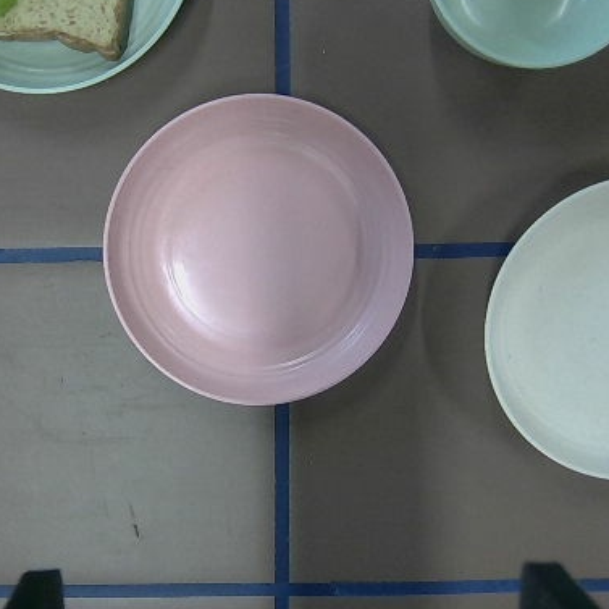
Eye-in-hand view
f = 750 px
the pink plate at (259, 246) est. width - 205 mm.
